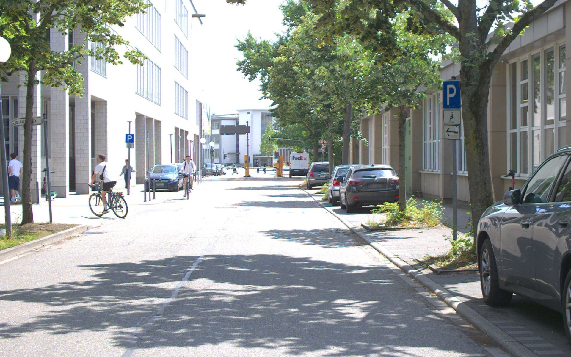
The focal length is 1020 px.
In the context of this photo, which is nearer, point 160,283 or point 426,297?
point 426,297

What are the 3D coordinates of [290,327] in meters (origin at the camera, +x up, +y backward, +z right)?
(-1.43, -9.56, 0.06)

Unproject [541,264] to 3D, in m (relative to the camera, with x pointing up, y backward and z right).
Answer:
(-0.79, -8.99, 2.28)

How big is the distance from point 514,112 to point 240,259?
13.5 metres

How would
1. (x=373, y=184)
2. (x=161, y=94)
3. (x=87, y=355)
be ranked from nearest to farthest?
(x=87, y=355) < (x=373, y=184) < (x=161, y=94)

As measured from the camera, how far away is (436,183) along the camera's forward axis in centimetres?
4095

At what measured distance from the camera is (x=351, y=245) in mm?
19619

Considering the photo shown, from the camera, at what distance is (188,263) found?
1571 centimetres

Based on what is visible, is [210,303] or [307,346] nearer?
[307,346]

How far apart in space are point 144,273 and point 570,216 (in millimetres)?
7456

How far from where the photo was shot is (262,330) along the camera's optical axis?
370 inches

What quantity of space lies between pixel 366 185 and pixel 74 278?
58.6ft

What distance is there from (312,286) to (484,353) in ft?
15.6

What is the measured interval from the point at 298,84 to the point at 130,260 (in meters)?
48.1

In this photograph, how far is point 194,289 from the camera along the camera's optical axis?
12282 millimetres

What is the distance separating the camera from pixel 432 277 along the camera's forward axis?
44.3 feet

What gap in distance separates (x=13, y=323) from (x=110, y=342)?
1.66 m

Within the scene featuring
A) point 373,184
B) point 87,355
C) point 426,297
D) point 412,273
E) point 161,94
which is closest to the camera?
point 87,355

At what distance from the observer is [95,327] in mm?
9544

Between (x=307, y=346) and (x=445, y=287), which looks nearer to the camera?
(x=307, y=346)

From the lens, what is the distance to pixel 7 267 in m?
15.6

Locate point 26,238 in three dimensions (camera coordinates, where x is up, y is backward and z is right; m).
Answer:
(-1.19, -19.29, -4.88)

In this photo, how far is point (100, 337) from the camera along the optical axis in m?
9.07
